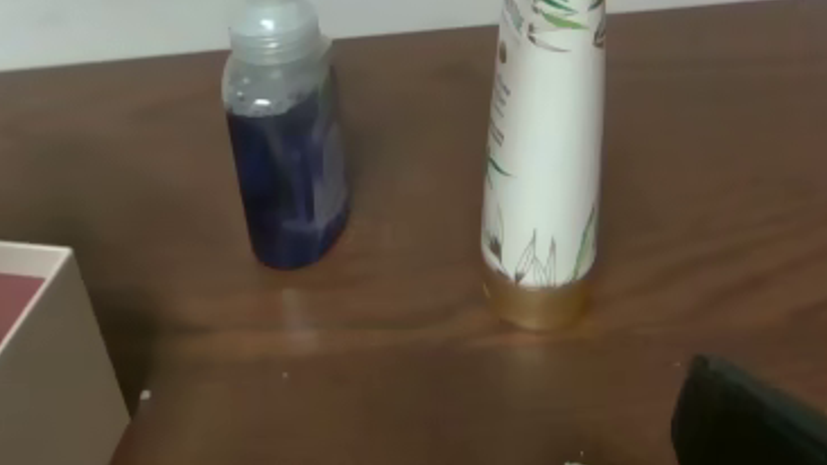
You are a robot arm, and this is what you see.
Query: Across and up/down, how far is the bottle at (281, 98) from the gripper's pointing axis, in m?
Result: 0.015 metres to the left / 0.047 metres down
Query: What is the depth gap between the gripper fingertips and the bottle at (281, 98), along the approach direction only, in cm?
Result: 23.3 centimetres
